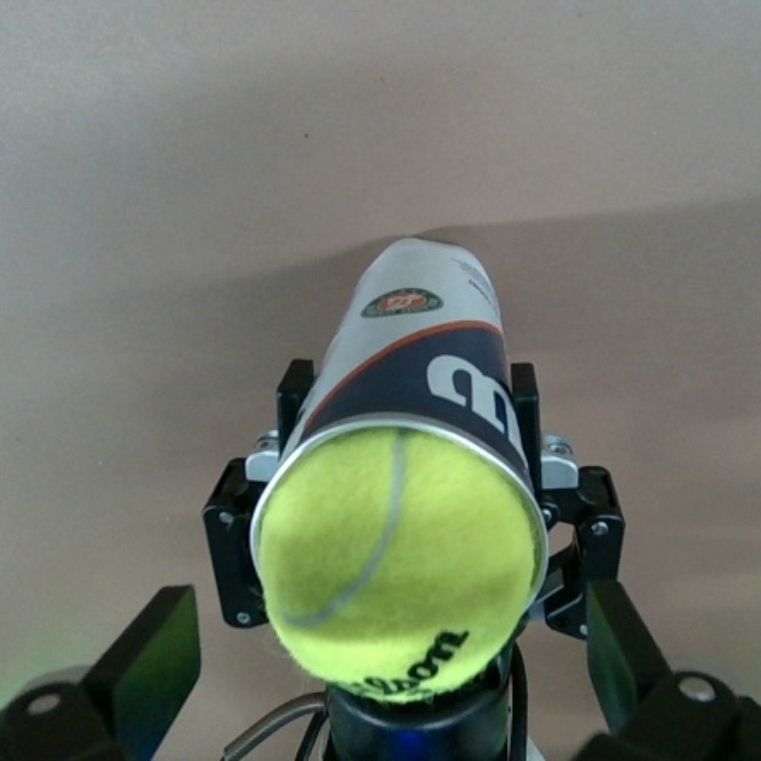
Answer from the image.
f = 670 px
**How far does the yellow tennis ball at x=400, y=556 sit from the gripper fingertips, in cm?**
1.0

